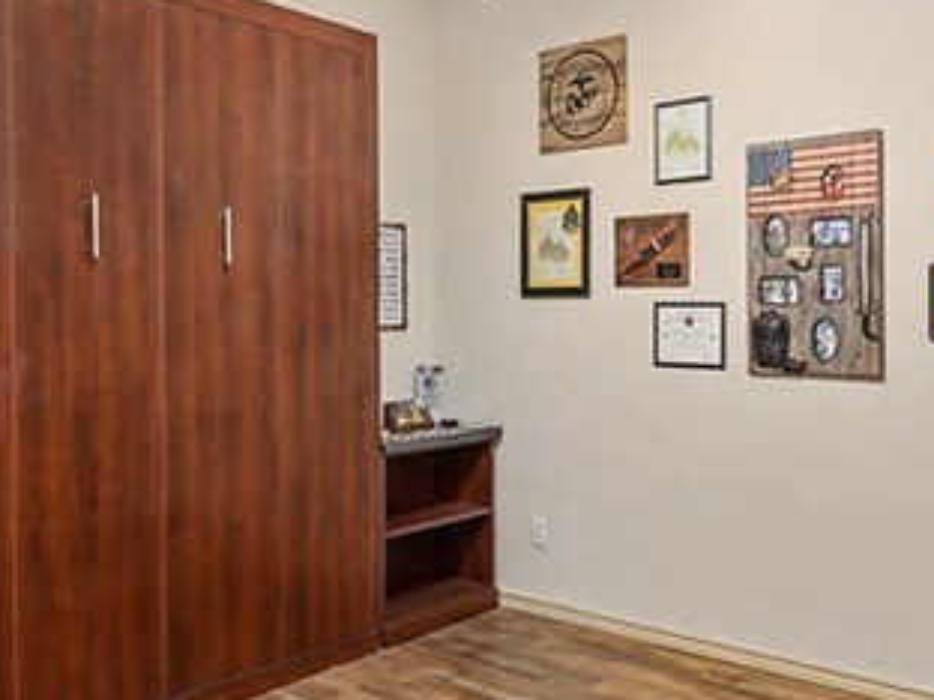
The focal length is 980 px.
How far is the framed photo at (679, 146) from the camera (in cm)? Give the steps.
Edge pixels: (683, 98), (683, 184)
Actual span ≈ 31.4 cm
Span in pixels = 184 - 98 = 86 px
Distance from the camera = focal length * actual span / span in pixels = 980 * 31.4 / 86 = 357.8 cm
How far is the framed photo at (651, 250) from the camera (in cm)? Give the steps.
Edge pixels: (651, 213), (651, 288)
Actual span ≈ 28.0 cm
Span in pixels = 288 - 213 = 75 px
Distance from the camera = focal length * actual span / span in pixels = 980 * 28.0 / 75 = 365.9 cm
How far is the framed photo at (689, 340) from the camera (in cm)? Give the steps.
Edge pixels: (652, 335), (726, 335)
Actual span ≈ 27.2 cm
Span in pixels = 726 - 652 = 74 px
Distance from the camera = focal length * actual span / span in pixels = 980 * 27.2 / 74 = 360.2 cm
